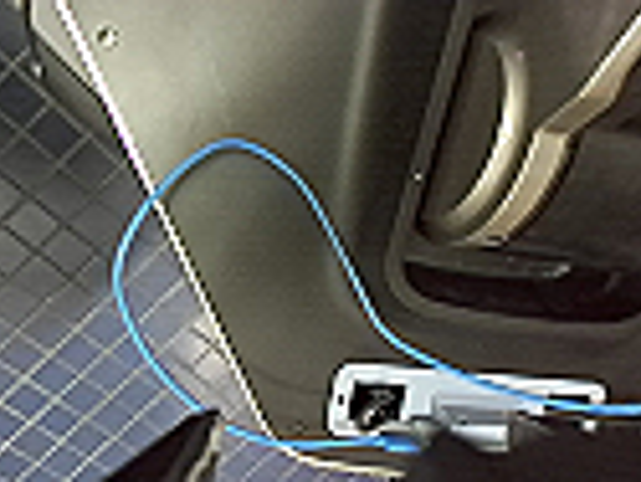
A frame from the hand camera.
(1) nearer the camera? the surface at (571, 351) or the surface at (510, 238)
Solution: surface at (510, 238)
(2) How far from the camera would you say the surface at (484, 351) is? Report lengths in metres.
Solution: 0.345
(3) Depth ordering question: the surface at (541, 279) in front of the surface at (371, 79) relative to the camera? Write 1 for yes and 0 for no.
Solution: 0
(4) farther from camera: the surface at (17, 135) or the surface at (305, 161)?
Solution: surface at (17, 135)
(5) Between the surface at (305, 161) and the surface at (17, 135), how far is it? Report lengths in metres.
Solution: 0.435
